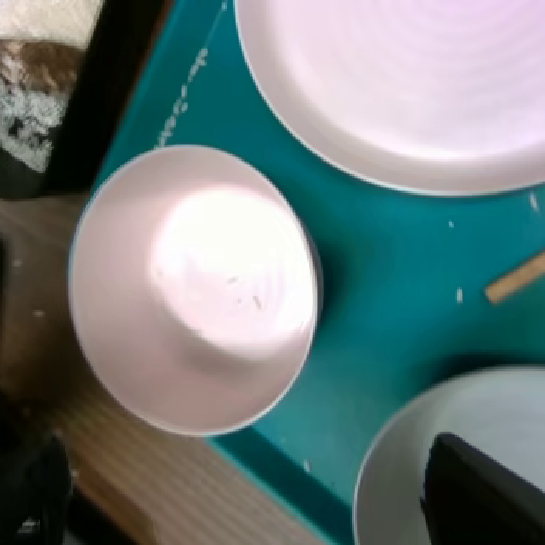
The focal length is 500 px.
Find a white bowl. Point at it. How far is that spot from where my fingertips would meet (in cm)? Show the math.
Where the fingertips would meet: pixel (244, 459), depth ≈ 9.5 cm
White bowl: pixel (193, 283), depth ≈ 25.7 cm
Forward = object depth − fingertip depth = 25.7 − 9.5 = 16.2 cm
Right of the fingertips ≈ -2.6 cm
Down from the fingertips ≈ -3.1 cm
Straight-line distance = √(forward² + right² + down²) = √(16.2² + (-2.6)² + (-3.1)²) = 16.7 cm
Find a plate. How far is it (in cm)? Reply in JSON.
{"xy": [468, 98], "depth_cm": 19.5}
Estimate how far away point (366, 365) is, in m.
0.223
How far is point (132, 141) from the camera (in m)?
0.262
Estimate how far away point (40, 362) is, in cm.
31.1
